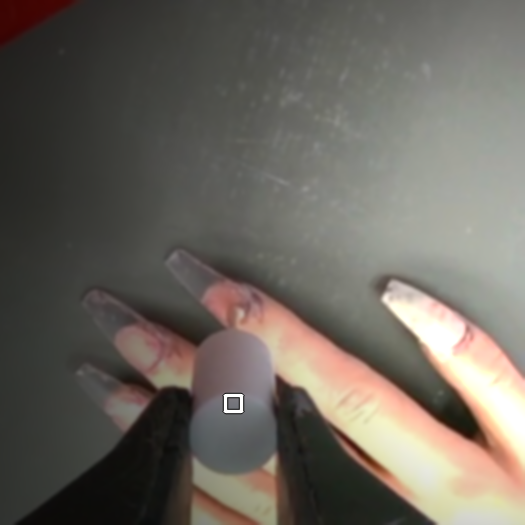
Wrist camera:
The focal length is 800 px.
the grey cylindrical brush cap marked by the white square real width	1.3 centimeters.
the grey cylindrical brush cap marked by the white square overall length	2.7 centimeters.
